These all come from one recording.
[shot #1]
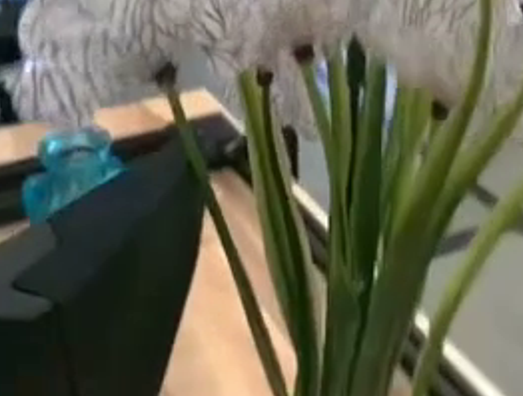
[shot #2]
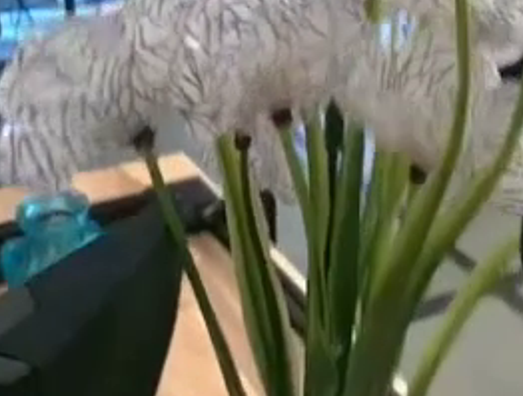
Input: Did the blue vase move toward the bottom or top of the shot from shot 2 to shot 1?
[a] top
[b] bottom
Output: a
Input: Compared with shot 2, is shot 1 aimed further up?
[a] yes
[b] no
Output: b
